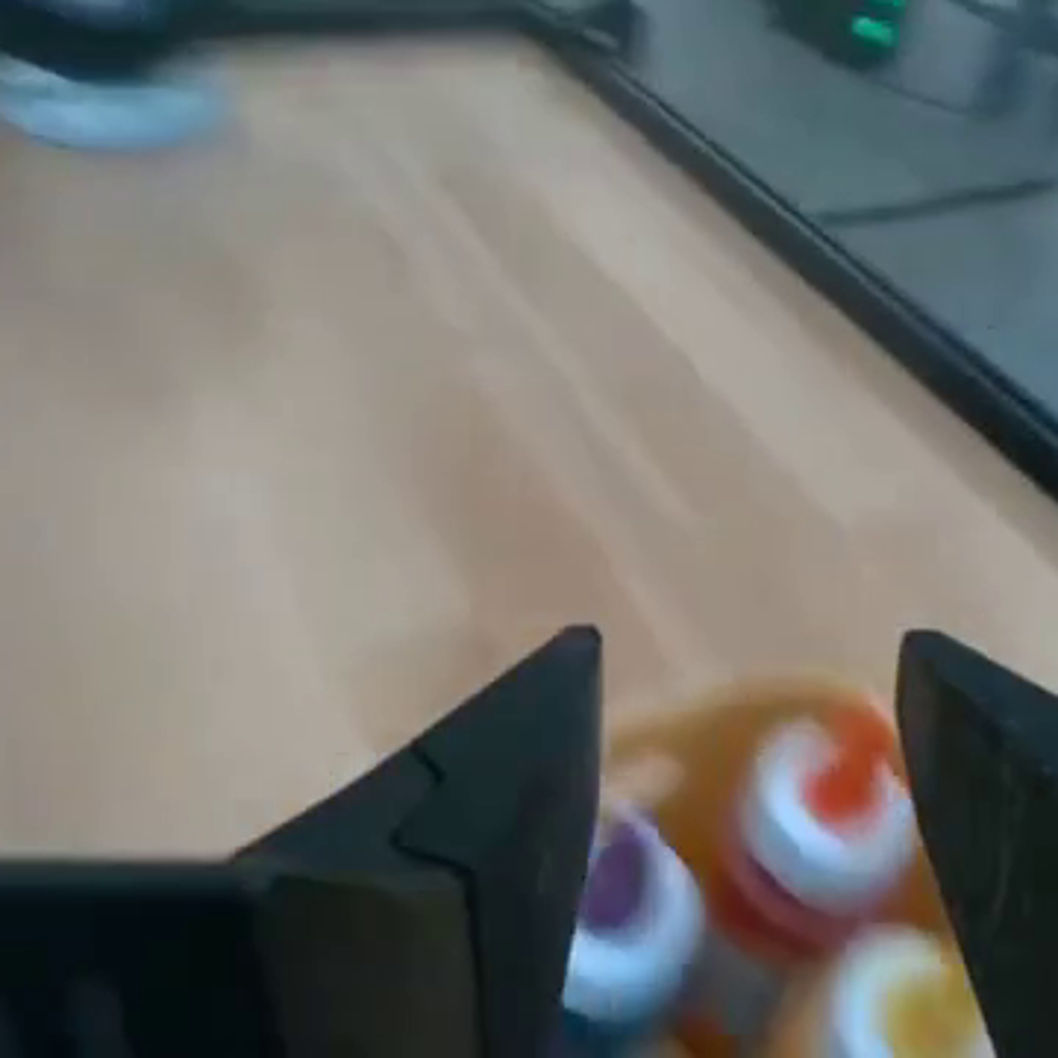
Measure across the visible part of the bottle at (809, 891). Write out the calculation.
Real span ≈ 2.9 cm
Edges: (724, 854), (872, 919)
Apparent span = sqrt((872 - 724)^2 + (919 - 854)^2) = 162 px
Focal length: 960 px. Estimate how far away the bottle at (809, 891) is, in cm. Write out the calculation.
Distance from the camera = focal length * real span / apparent span = 960 * 2.9 / 162 = 17.2 cm
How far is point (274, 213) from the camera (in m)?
0.468
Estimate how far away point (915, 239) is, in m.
2.594
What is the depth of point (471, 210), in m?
0.503
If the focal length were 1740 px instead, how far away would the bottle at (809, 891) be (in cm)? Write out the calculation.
Distance from the camera = focal length * real span / apparent span = 1740 * 2.9 / 162 = 31.1 cm
